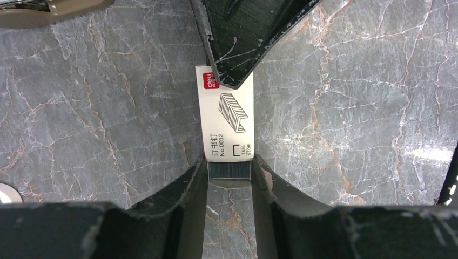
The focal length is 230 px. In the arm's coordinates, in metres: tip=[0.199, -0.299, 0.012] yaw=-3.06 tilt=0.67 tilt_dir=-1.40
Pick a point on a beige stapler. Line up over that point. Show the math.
Beige stapler: pixel (26, 13)
Going straight down, the gripper lands at: (229, 159)
Offset right in the image ~ -0.102 m
Offset up in the image ~ 0.084 m
Image right, in the arm's axes = (cos(yaw), sin(yaw)) = (cos(-3.06), sin(-3.06)) = (-0.997, -0.082)
Image up, in the arm's axes = (-sin(yaw), cos(yaw)) = (0.082, -0.997)
Move = offset right * image right + offset up * image up = -0.102 * (-0.997, -0.082) + 0.084 * (0.082, -0.997) = (0.109, -0.075) m
New position = tip + move = (0.199, -0.299) + (0.109, -0.075) = (0.308, -0.374) m
Length of the move = sqrt(0.109**2 + (-0.075)**2) = 0.132 m
Already lined up (within 0.02 m)? 0.132 >= 0.02, so no
